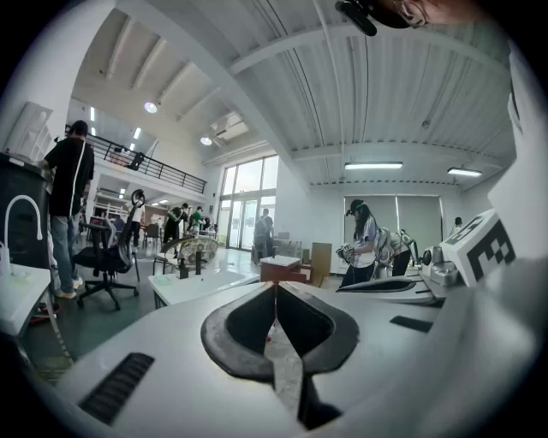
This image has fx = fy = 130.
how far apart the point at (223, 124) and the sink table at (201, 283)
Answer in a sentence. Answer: My estimate is 5.72 m.
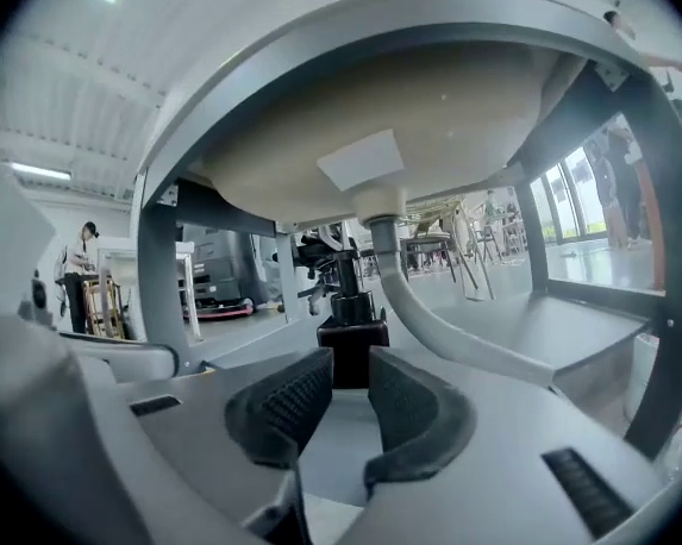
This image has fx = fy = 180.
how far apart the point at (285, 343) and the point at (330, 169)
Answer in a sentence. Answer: My estimate is 0.32 m.
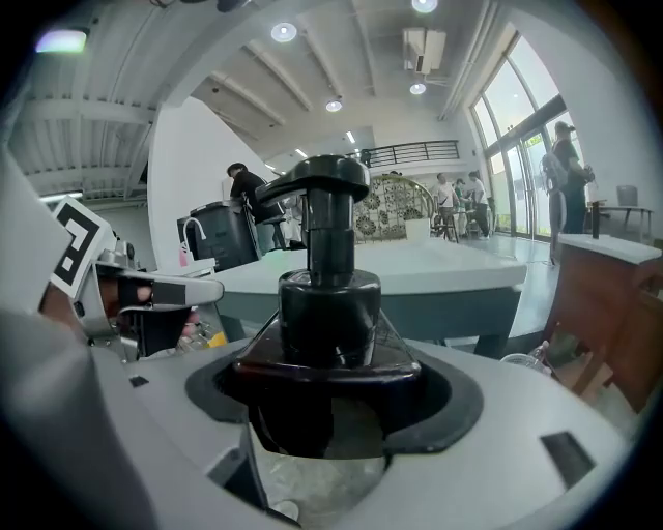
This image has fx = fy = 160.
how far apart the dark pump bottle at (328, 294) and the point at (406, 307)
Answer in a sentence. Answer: My estimate is 0.18 m.
